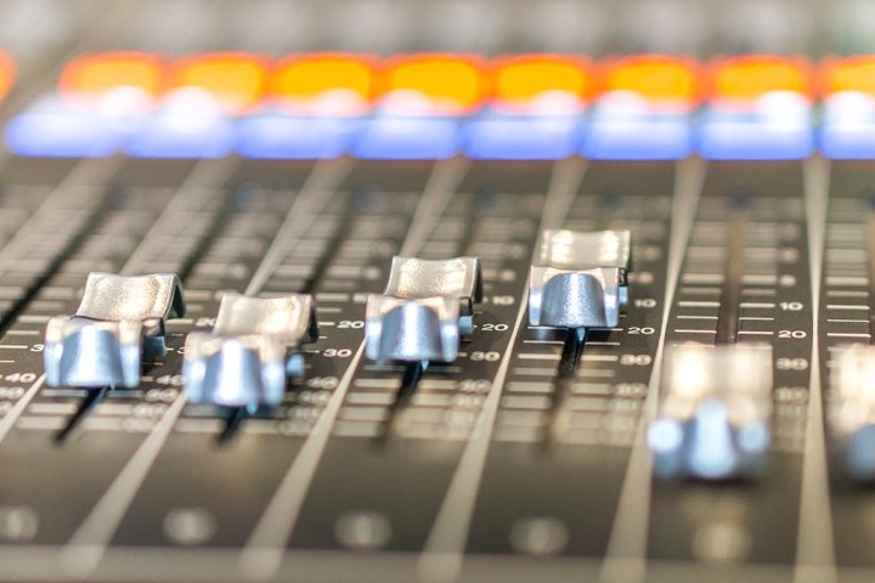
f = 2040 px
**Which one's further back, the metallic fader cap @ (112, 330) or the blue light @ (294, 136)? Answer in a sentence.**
The blue light is more distant.

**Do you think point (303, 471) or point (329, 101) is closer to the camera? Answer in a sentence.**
That would be point (303, 471).

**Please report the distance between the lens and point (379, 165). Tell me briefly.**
Depth: 355 millimetres.

